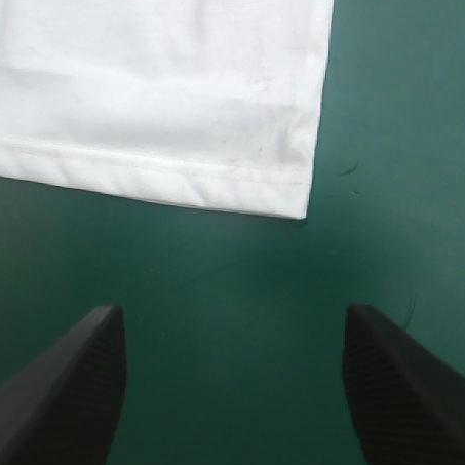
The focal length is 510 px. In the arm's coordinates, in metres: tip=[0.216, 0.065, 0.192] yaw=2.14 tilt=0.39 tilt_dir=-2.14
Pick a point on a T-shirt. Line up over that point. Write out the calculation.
T-shirt: at (160, 93)
Spot straight below the gripper: (268, 275)
Offset right in the image ≈ -0.053 m
Offset up in the image ≈ 0.084 m
Image right, in the arm's axes = (cos(yaw), sin(yaw)) = (cos(2.14), sin(2.14)) = (-0.539, 0.842)
Image up, in the arm's axes = (-sin(yaw), cos(yaw)) = (-0.842, -0.539)
Move = offset right × image right + offset up × image up = -0.053 × (-0.539, 0.842) + 0.084 × (-0.842, -0.539) = (-0.042, -0.090) m
Goal = tip + move = (0.216, 0.065) + (-0.042, -0.090) = (0.174, -0.025) m
Length of the move = √((-0.042)² + (-0.090)²) = 0.099 m
Lined up to begin with (within 0.02 m)? 0.099 ≥ 0.02, so no
